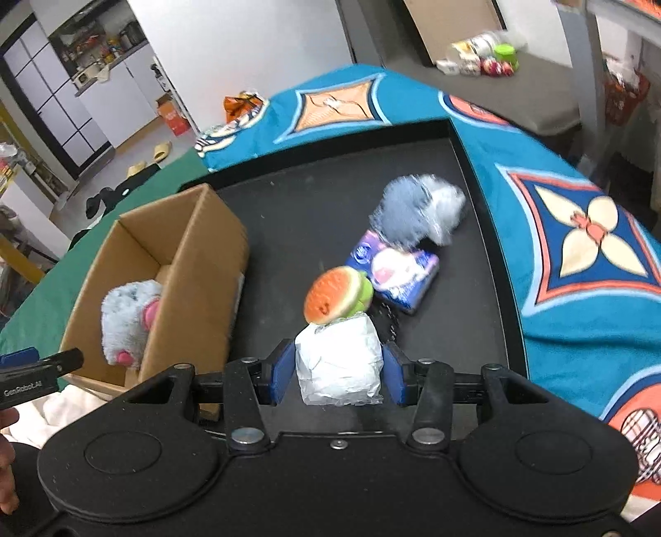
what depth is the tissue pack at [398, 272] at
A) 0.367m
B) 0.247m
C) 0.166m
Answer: B) 0.247m
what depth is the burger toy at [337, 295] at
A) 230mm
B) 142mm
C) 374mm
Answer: A) 230mm
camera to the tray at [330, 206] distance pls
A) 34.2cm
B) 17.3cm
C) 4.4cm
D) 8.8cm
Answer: A) 34.2cm
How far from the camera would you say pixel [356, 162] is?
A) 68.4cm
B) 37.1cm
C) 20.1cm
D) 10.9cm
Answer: B) 37.1cm
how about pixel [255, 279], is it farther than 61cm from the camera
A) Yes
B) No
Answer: B) No
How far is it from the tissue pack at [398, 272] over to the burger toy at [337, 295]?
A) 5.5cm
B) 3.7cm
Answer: A) 5.5cm
